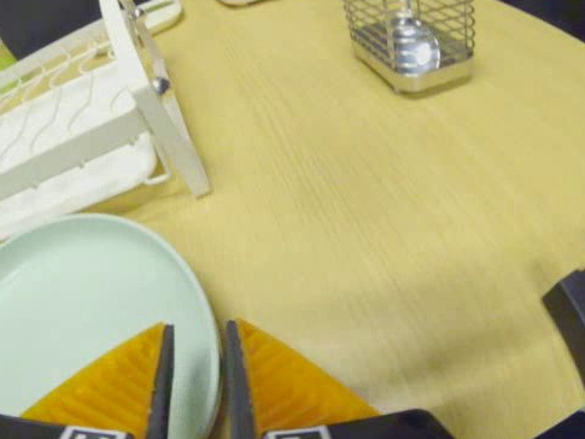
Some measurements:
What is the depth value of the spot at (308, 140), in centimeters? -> about 26.8 centimeters
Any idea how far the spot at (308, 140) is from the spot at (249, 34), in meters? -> about 0.236 meters
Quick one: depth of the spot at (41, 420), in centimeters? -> about 7.1 centimeters
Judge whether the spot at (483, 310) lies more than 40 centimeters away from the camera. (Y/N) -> N
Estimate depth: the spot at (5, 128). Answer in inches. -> about 14.4 inches
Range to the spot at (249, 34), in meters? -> about 0.406 meters
